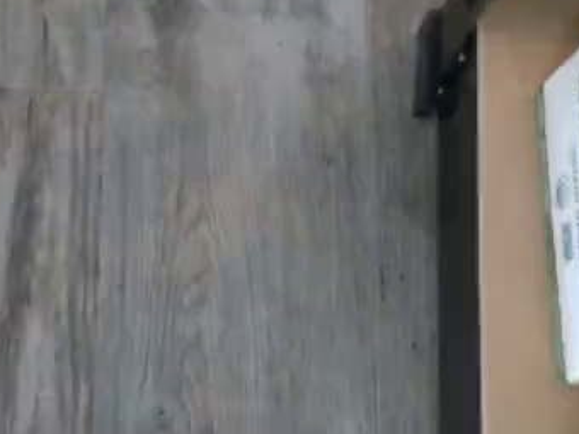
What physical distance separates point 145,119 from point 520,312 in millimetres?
206

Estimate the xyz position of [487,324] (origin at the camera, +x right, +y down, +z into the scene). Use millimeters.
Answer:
(80, 43, 415)

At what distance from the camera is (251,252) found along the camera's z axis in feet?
1.618

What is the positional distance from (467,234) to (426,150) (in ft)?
0.269

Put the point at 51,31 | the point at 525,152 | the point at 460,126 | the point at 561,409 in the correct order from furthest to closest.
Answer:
the point at 51,31 > the point at 460,126 > the point at 525,152 > the point at 561,409

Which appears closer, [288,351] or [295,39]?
[288,351]

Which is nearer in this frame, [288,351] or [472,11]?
[472,11]

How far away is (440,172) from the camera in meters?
0.509

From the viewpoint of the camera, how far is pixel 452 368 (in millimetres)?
459

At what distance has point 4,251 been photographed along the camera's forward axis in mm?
481

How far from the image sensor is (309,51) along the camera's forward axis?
1.730 feet

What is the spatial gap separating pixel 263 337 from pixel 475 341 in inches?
4.26

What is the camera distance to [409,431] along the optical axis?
476mm

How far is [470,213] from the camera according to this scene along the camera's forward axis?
443mm

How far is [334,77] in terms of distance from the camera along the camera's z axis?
0.525 meters

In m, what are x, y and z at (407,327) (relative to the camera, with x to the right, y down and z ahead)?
(0.057, 0.053, 0.491)

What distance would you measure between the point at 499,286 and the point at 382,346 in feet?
0.281

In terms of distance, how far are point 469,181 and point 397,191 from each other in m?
0.066

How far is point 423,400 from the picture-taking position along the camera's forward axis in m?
0.481

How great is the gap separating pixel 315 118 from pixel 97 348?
0.157 metres

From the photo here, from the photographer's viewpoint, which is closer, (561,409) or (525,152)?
(561,409)

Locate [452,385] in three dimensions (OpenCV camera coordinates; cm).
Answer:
(7.3, 7.5, 45.7)

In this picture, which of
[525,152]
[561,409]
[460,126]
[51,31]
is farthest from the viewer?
[51,31]
